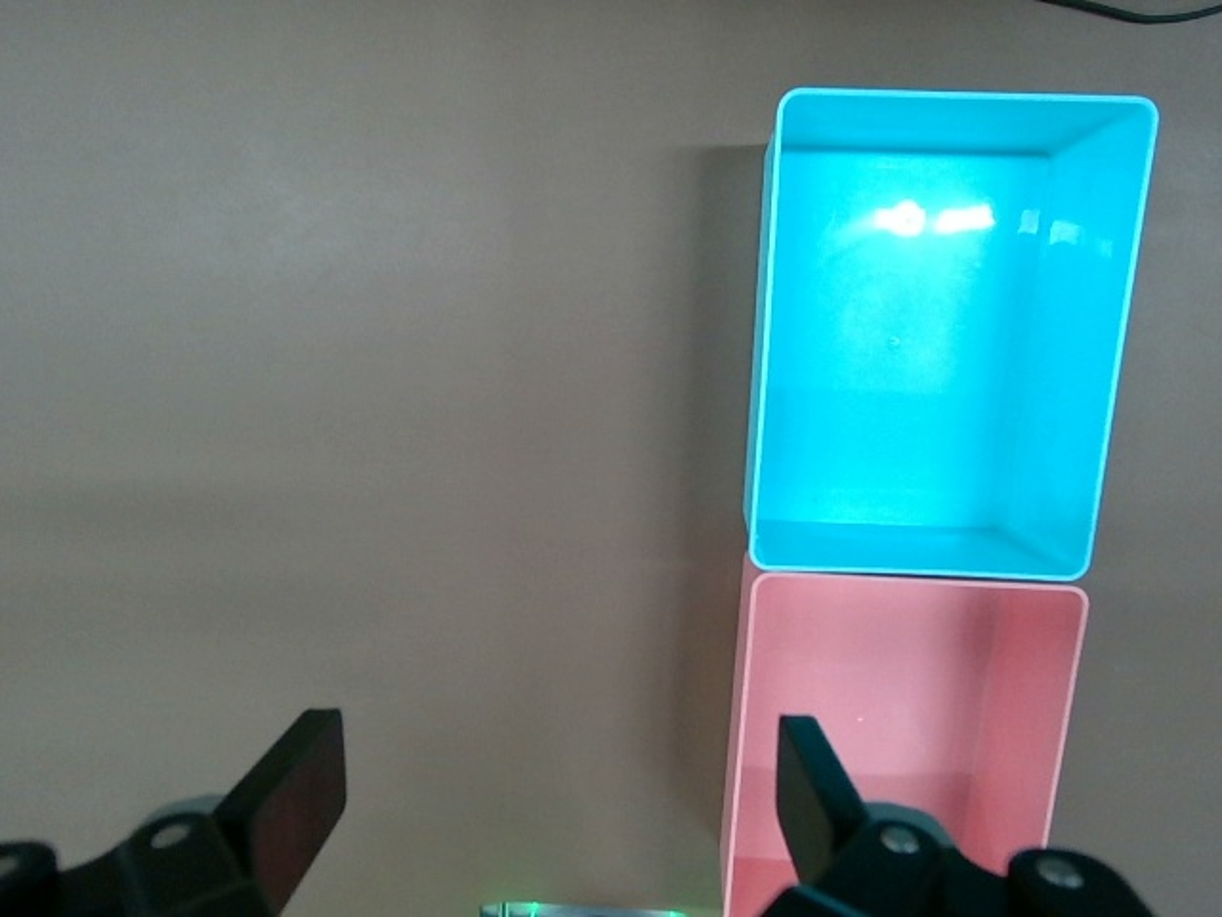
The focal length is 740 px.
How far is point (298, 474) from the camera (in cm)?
62.4
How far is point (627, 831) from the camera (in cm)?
67.5
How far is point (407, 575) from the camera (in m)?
0.637
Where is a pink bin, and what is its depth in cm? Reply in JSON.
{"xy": [936, 682], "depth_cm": 63.6}
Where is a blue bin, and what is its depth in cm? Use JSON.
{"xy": [948, 239], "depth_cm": 57.5}
